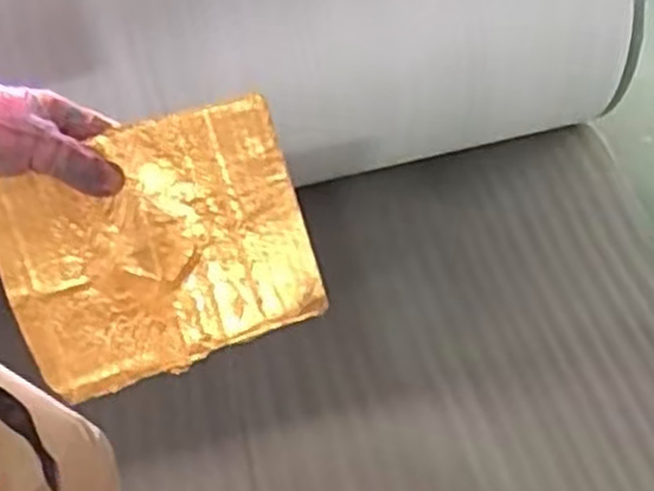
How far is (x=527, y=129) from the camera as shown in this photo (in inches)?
61.51

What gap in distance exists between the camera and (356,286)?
4.583 ft

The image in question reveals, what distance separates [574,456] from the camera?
126.2cm

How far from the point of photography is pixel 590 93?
1446 millimetres

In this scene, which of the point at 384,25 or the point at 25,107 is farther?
the point at 384,25

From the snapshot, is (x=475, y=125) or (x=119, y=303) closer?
(x=119, y=303)

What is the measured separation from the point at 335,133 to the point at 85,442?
0.832 meters

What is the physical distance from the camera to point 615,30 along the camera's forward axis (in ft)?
4.378

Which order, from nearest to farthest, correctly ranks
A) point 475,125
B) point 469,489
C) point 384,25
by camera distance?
1. point 469,489
2. point 384,25
3. point 475,125

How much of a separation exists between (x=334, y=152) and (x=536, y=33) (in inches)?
15.54

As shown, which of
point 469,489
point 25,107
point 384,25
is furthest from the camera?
point 384,25

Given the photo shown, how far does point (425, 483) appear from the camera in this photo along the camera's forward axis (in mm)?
1197

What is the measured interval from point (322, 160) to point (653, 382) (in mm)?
666

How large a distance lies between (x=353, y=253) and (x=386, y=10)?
0.395 m

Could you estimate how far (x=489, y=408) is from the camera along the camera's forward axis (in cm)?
132.5

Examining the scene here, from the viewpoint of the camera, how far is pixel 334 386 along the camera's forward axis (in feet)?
4.509

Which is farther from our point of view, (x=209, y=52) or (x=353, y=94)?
(x=353, y=94)

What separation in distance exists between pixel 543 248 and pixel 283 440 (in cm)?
56.2

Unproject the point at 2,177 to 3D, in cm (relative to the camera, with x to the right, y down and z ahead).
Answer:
(-17.3, -3.6, 44.7)

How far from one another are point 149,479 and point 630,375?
30.38 inches

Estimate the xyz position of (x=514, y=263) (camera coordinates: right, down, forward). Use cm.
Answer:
(32.2, 3.2, 144.6)

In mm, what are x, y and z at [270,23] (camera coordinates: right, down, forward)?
(-85, -334, 1263)

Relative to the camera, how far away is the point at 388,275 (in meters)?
1.402
